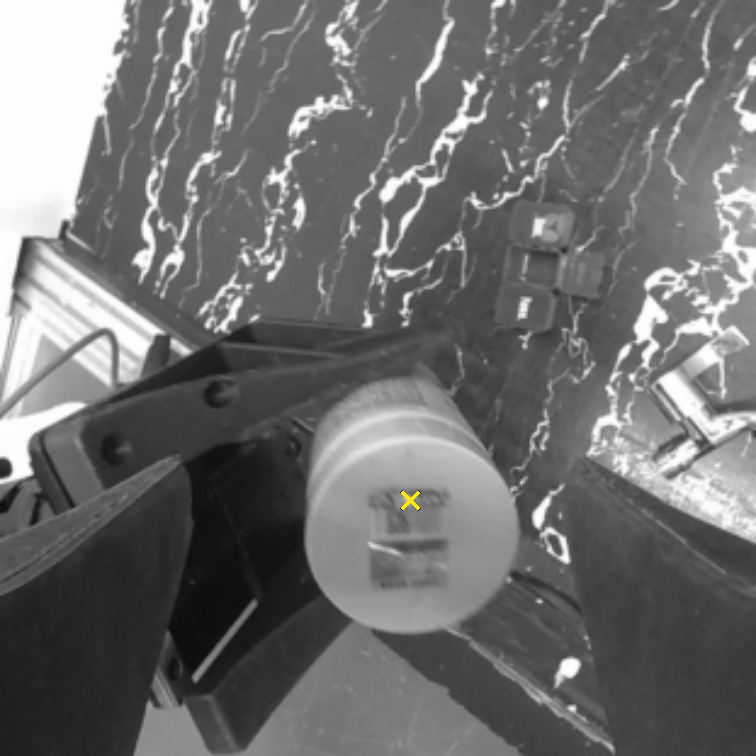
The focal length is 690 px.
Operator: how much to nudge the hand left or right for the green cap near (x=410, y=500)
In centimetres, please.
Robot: 0.8 to the right
